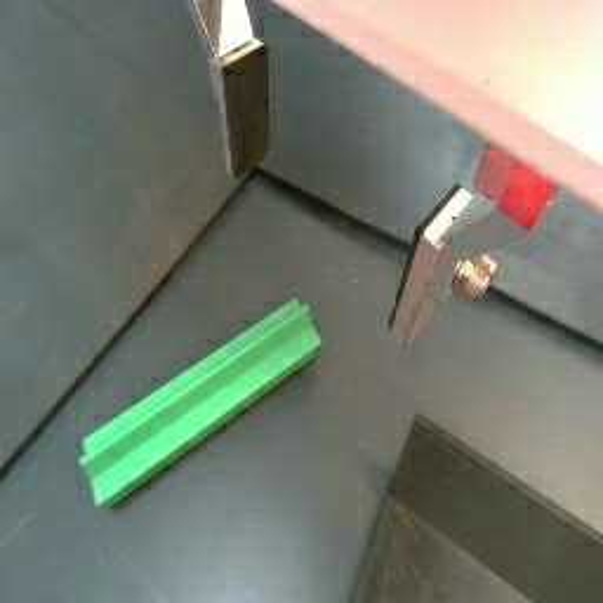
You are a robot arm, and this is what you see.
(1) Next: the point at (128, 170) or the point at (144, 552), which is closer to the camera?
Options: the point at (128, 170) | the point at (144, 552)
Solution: the point at (144, 552)
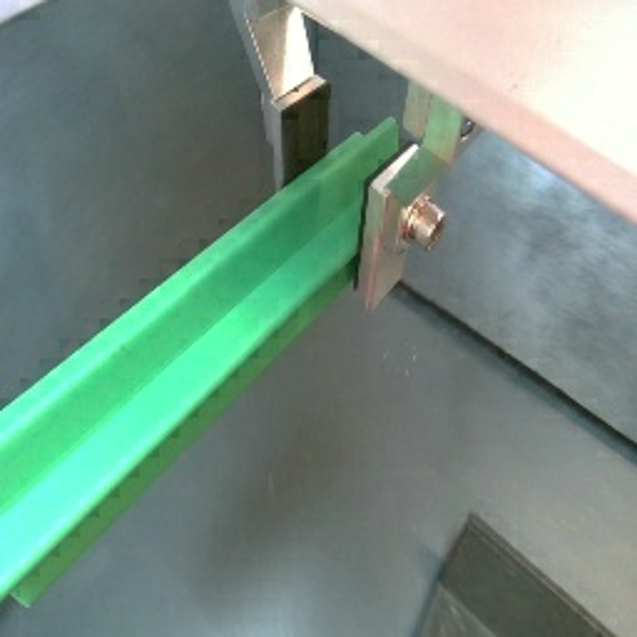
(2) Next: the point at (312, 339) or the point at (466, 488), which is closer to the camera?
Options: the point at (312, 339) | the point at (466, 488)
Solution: the point at (466, 488)
